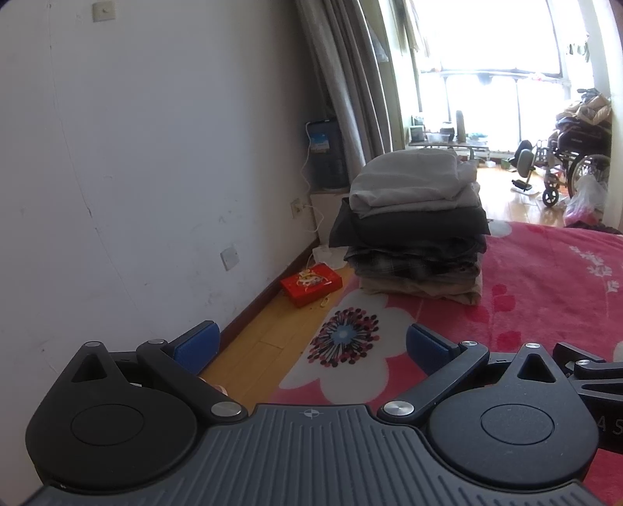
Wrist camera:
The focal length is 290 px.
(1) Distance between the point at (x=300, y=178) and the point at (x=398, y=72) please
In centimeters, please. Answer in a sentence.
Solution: The distance separating the point at (x=300, y=178) and the point at (x=398, y=72) is roughly 104.2 cm.
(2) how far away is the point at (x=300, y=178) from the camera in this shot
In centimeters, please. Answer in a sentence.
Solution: The estimated depth of the point at (x=300, y=178) from the camera is 148.5 cm.
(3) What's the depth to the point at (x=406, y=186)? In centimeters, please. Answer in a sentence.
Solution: Seen from the camera, the point at (x=406, y=186) lies at a depth of 45.3 cm.
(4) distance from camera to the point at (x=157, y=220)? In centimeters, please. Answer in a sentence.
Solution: The point at (x=157, y=220) is at a depth of 85.5 cm.
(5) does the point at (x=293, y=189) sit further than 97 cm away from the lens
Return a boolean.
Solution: true
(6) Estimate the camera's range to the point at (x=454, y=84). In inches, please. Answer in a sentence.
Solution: Along the camera's viewing axis, the point at (x=454, y=84) is 94.0 in out.
